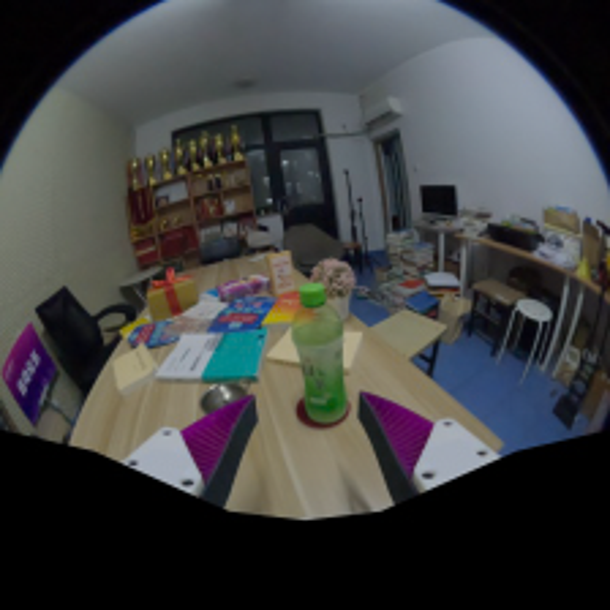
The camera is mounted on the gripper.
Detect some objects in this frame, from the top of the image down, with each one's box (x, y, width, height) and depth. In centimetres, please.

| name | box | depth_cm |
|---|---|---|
| black computer monitor | [419, 185, 39, 33] | 212.4 |
| pink flower bouquet | [310, 259, 47, 41] | 55.5 |
| yellow gift box | [147, 267, 52, 54] | 75.4 |
| beige notepad | [267, 330, 95, 43] | 51.3 |
| teal and white book | [202, 330, 65, 54] | 50.5 |
| beige notepad | [114, 343, 44, 52] | 46.9 |
| metal bowl | [202, 384, 46, 30] | 33.6 |

